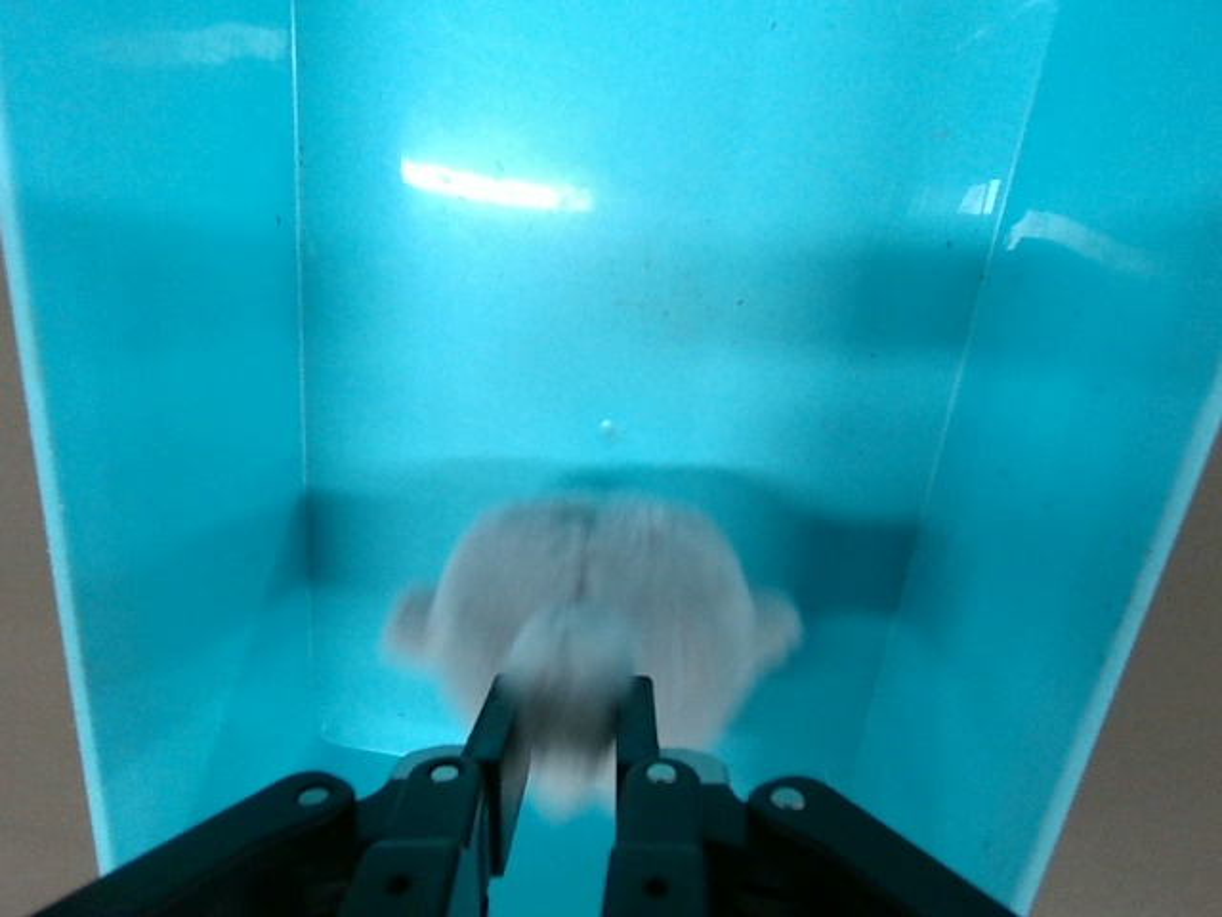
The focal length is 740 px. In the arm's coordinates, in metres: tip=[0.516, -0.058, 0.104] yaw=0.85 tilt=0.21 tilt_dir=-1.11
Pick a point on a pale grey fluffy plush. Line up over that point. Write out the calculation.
Pale grey fluffy plush: pixel (575, 593)
Going straight down, the gripper lands at: (570, 746)
Error right in the picture ≈ -0.002 m
Error up in the picture ≈ 0.022 m
Picture right, in the arm's axes = (cos(yaw), sin(yaw)) = (cos(0.85), sin(0.85)) = (0.660, 0.751)
Picture up, in the arm's axes = (-sin(yaw), cos(yaw)) = (-0.751, 0.660)
Move = error right · picture right + error up · picture up = -0.002 · (0.660, 0.751) + 0.022 · (-0.751, 0.660) = (-0.018, 0.013) m
Target = tip + move = (0.516, -0.058) + (-0.018, 0.013) = (0.498, -0.045) m
Length of the move = √((-0.018)² + 0.013²) = 0.022 m
Already lined up (within 0.02 m)? 0.022 ≥ 0.02, so no
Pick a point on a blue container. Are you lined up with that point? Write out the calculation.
Blue container: pixel (854, 277)
Going straight down, the gripper lands at: (570, 746)
Error right in the picture ≈ 0.078 m
Error up in the picture ≈ 0.096 m
Picture right, in the arm's axes = (cos(yaw), sin(yaw)) = (cos(0.85), sin(0.85)) = (0.660, 0.751)
Picture up, in the arm's axes = (-sin(yaw), cos(yaw)) = (-0.751, 0.660)
Move = error right · picture right + error up · picture up = 0.078 · (0.660, 0.751) + 0.096 · (-0.751, 0.660) = (-0.021, 0.122) m
Target = tip + move = (0.516, -0.058) + (-0.021, 0.122) = (0.495, 0.064) m
Length of the move = √((-0.021)² + 0.122²) = 0.124 m
Lined up (within 0.02 m)? 0.124 ≥ 0.02, so no
